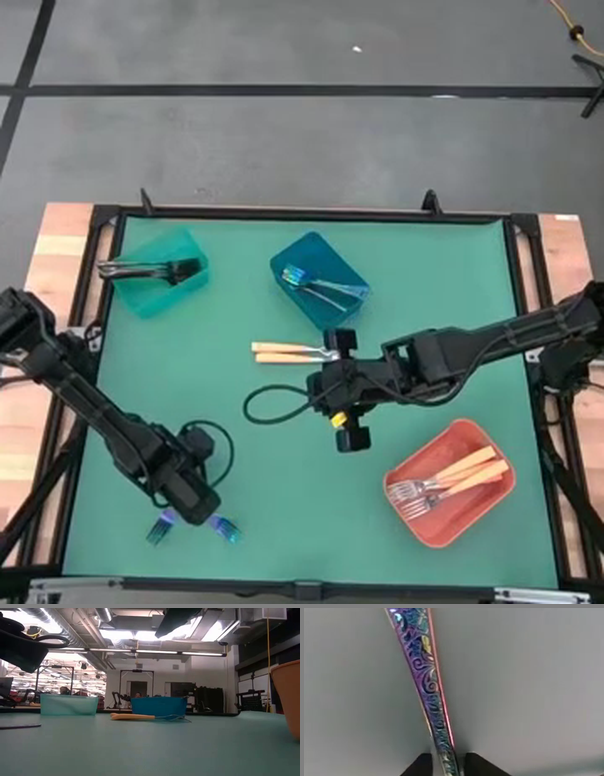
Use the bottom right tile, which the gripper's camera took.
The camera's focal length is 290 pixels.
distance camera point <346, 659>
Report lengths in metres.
0.089 m

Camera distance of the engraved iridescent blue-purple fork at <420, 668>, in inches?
3.6 in

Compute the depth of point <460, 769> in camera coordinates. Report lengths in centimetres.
10.7 cm

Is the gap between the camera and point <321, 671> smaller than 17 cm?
yes

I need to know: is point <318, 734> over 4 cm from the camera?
yes

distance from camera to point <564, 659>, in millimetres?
105 mm

